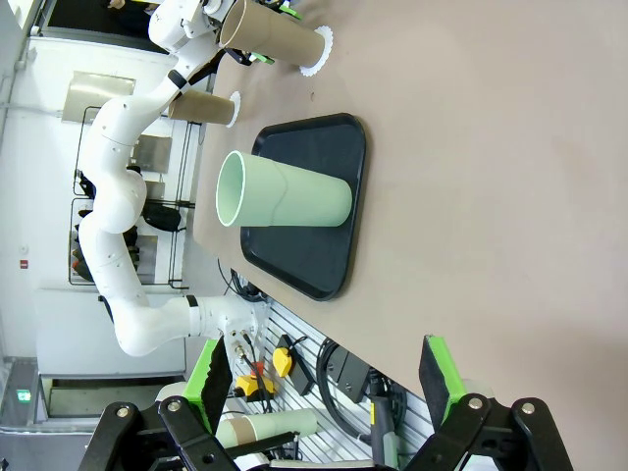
distance camera to the surface at (293, 108) (m):
0.60
distance from camera to the surface at (343, 149) (m):
0.48
the surface at (218, 36)/the surface at (534, 37) farther from lens:
surface at (218, 36)
the surface at (343, 149) / the surface at (135, 203) distance (m):
0.43
